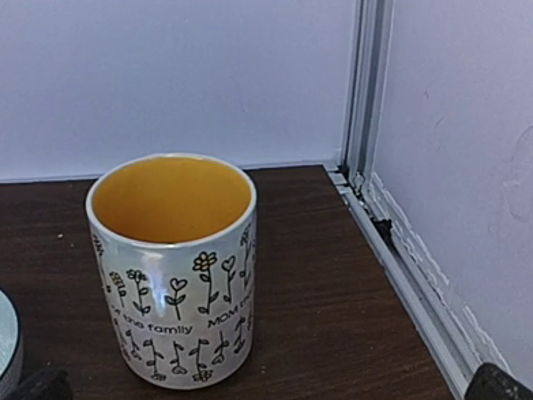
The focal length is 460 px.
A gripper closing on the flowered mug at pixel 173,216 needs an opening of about 7.8 cm.
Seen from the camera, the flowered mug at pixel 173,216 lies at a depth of 27.5 cm.
